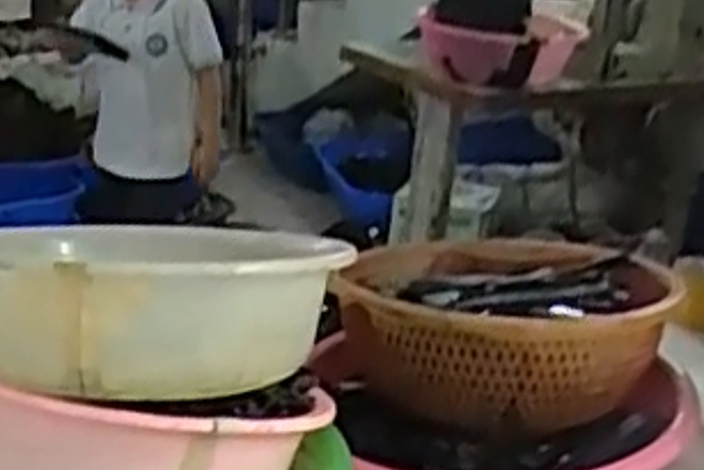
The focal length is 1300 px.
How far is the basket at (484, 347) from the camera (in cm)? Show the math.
Endpoints: (329, 293), (684, 293)
Physical size ≈ 30.1 cm
Apparent size = 684 − 329 = 355 px
Distance from the camera = focal length × physical size ÷ apparent size = 1300 × 30.1 ÷ 355 = 110.2 cm
